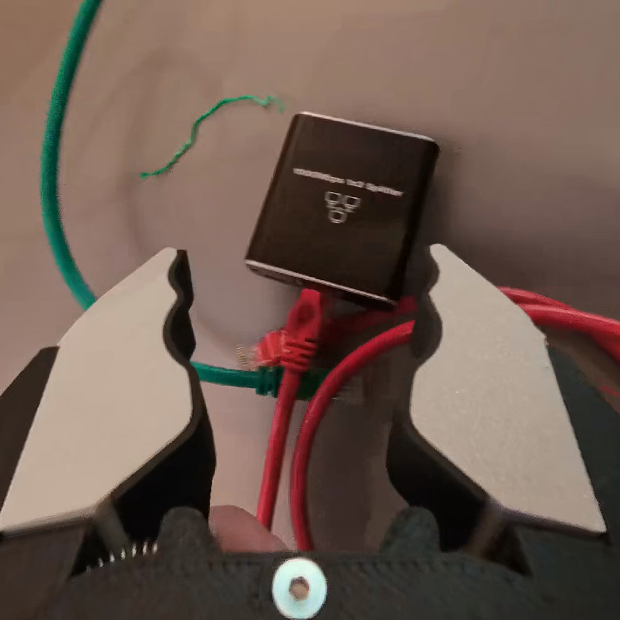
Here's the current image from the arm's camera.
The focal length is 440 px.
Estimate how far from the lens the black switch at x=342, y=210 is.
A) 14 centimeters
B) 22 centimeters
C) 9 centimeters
A) 14 centimeters
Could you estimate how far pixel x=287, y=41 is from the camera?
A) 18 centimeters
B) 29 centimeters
A) 18 centimeters
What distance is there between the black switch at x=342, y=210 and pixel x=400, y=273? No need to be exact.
3 centimeters
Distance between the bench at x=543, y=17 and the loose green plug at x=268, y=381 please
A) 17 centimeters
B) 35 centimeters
A) 17 centimeters
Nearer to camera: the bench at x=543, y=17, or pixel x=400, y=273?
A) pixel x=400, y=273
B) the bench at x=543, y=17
A) pixel x=400, y=273
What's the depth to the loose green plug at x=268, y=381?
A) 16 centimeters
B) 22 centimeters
A) 16 centimeters
